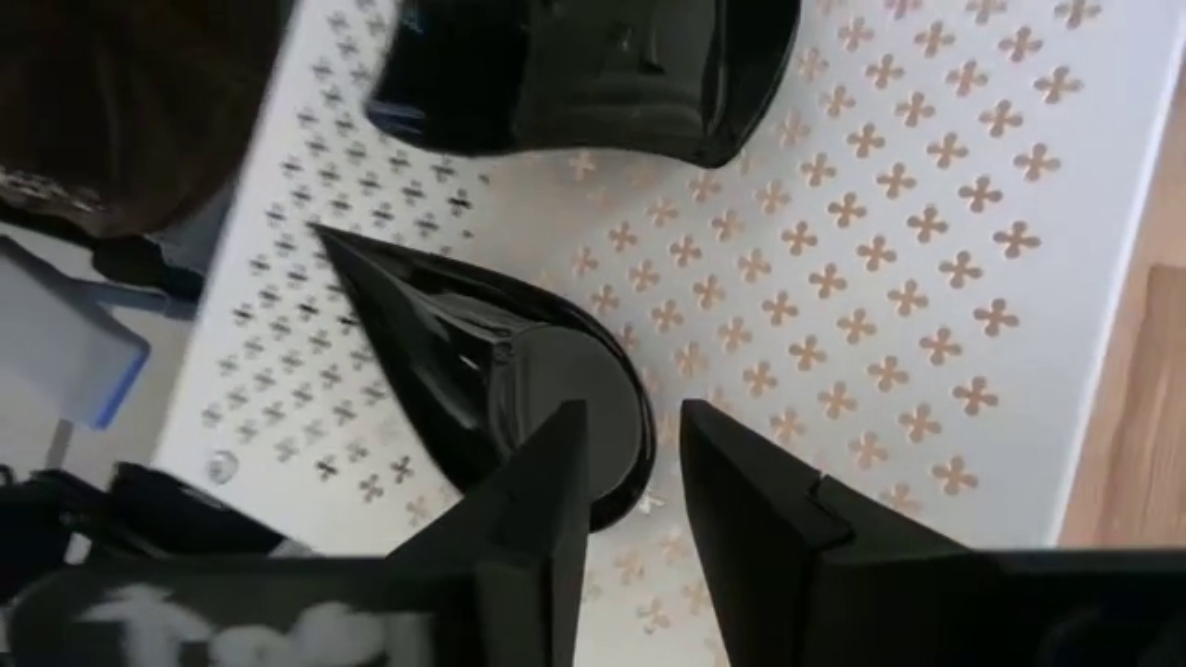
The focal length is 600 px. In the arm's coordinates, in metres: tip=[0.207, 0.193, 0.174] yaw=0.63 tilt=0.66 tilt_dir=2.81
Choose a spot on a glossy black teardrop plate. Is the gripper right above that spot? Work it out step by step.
Glossy black teardrop plate: at (492, 352)
Spot straight below the gripper: (688, 431)
Error right in the picture ≈ -0.041 m
Error up in the picture ≈ 0.017 m
Picture right, in the arm's axes = (cos(yaw), sin(yaw)) = (cos(0.63), sin(0.63)) = (0.808, 0.589)
Picture up, in the arm's axes = (-sin(yaw), cos(yaw)) = (-0.589, 0.808)
Move = error right · picture right + error up · picture up = -0.041 · (0.808, 0.589) + 0.017 · (-0.589, 0.808) = (-0.043, -0.010) m
New position = tip + move = (0.207, 0.193) + (-0.043, -0.010) = (0.164, 0.183) m
Length of the move = √((-0.043)² + (-0.010)²) = 0.044 m
Lined up (within 0.02 m)? 0.044 ≥ 0.02, so no
